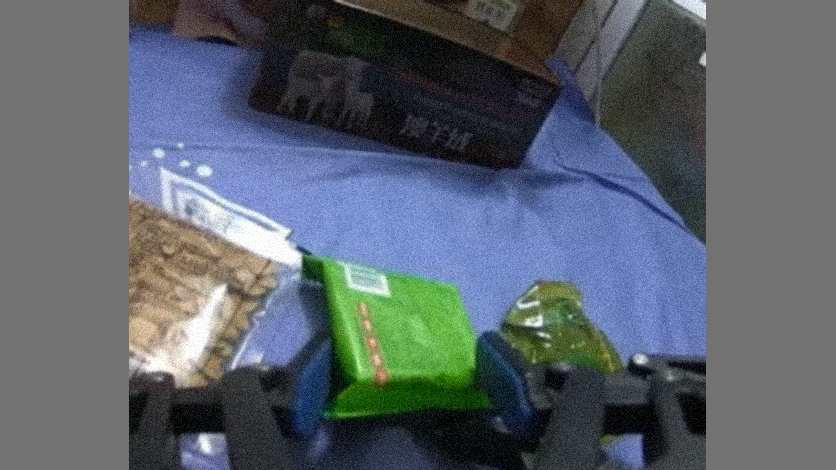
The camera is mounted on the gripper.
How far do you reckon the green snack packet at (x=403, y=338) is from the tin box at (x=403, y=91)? Approximately 19.7 centimetres.
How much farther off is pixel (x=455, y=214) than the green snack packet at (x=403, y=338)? Around 12.9 centimetres, I think.
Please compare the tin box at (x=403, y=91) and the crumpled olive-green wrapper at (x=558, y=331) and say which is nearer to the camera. That's the crumpled olive-green wrapper.
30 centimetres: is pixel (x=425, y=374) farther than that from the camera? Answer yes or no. No
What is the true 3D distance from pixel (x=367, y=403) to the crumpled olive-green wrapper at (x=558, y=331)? Roughly 11.2 centimetres in a straight line.
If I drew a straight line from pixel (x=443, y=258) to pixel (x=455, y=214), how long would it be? roughly 4.4 centimetres
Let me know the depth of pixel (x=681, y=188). Somewhere near 58.0 centimetres.
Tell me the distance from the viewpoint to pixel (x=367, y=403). I'd estimate 13.8 centimetres.
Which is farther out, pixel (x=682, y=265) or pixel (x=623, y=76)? Pixel (x=623, y=76) sits farther back.
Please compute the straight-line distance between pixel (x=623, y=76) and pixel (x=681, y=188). Just about 18.4 centimetres.
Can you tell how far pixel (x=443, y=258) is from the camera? Roughly 24.7 centimetres.
